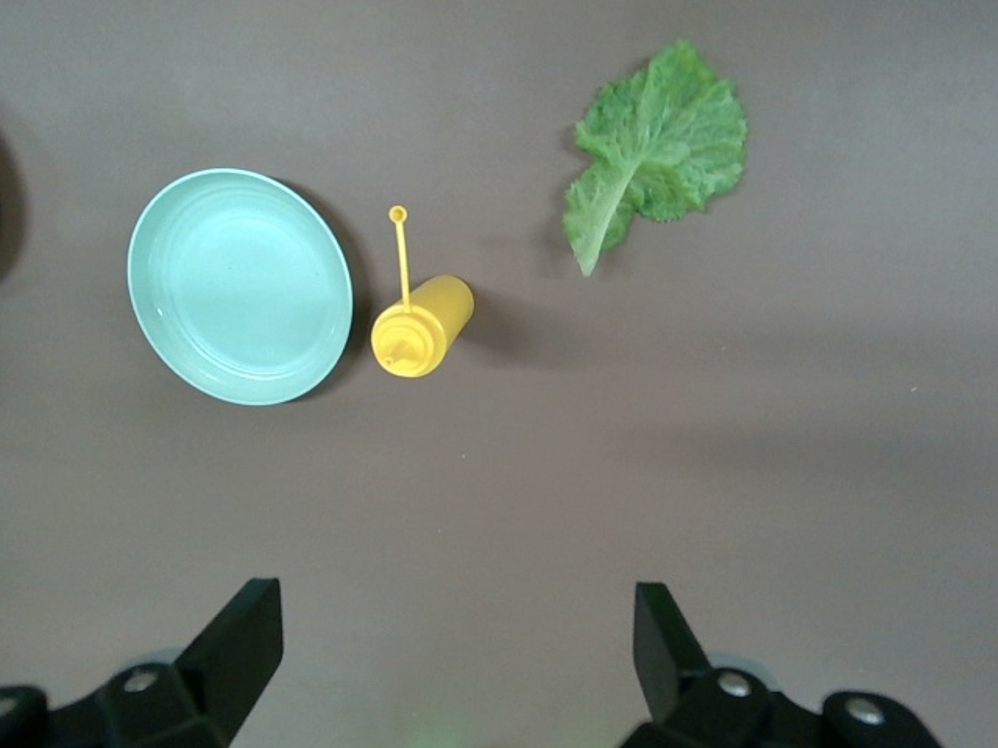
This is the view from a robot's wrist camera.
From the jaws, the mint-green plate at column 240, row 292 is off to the left as seen in the photo.
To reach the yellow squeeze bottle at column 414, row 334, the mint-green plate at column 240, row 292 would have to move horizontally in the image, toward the right.
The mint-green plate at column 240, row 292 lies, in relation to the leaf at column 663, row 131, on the left side of it in the image.
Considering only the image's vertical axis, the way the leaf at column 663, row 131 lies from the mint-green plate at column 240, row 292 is up.
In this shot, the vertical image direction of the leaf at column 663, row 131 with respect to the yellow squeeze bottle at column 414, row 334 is up.
